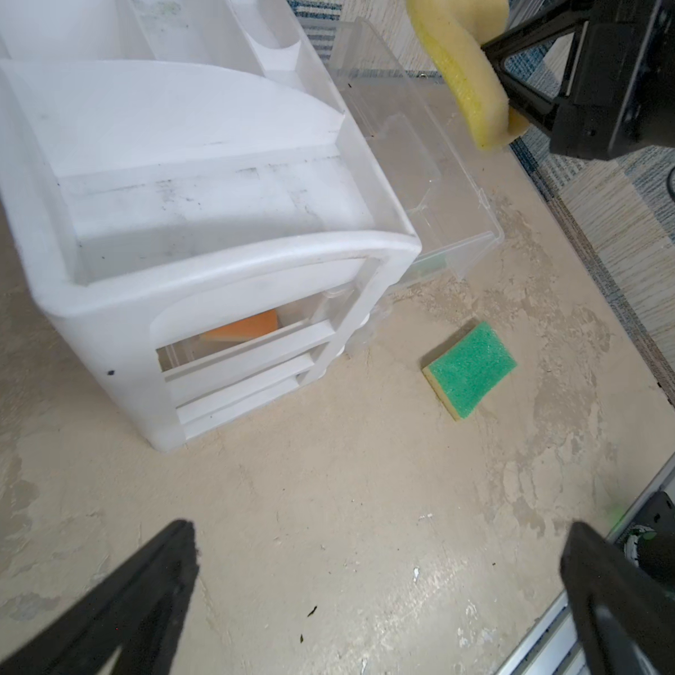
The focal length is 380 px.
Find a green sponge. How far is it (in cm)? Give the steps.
Pixel: (472, 369)
Endpoints: (452, 347), (487, 392)
Size in pixels = √((487 − 452)² + (392 − 347)²) = 57 px
True size ≈ 6.6 cm
Depth = focal length × true size ÷ size in pixels = 380 × 6.6 ÷ 57 = 44.0 cm
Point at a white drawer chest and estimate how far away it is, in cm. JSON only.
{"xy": [188, 193], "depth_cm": 19.4}
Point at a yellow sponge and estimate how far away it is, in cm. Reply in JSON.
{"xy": [464, 63], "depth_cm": 21.2}
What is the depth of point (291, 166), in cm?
22.5
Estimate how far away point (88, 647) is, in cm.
6.2
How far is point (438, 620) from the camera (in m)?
0.361
